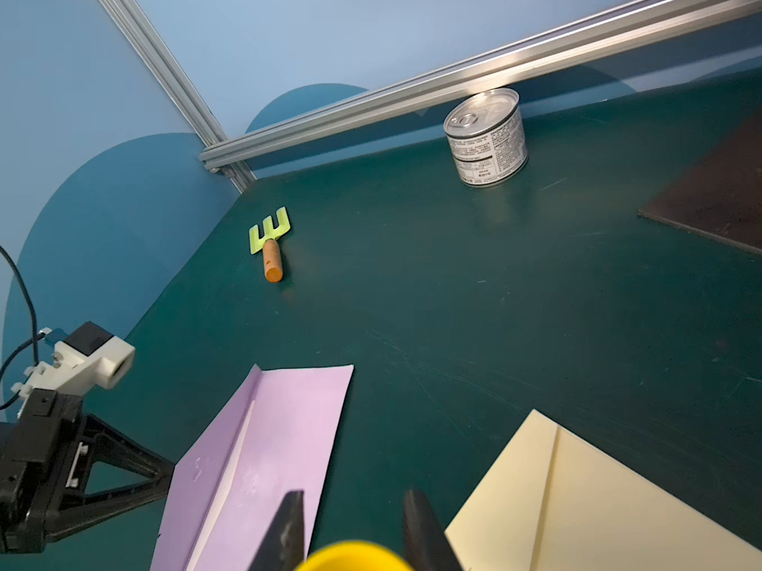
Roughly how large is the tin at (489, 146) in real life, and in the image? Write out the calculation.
True size ≈ 10.2 cm
Opposite edges: (476, 94), (499, 182)
Apparent size = √((499 − 476)² + (182 − 94)²) = 91 px
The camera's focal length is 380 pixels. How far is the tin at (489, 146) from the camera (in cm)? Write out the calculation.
Distance from the camera = focal length × true size / apparent size = 380 × 10.2 / 91 = 42.6 cm
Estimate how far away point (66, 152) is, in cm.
56.1
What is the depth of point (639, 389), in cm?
23.1
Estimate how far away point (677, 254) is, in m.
0.274
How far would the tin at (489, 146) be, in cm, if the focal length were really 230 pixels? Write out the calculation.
Distance from the camera = focal length × true size / apparent size = 230 × 10.2 / 91 = 25.8 cm
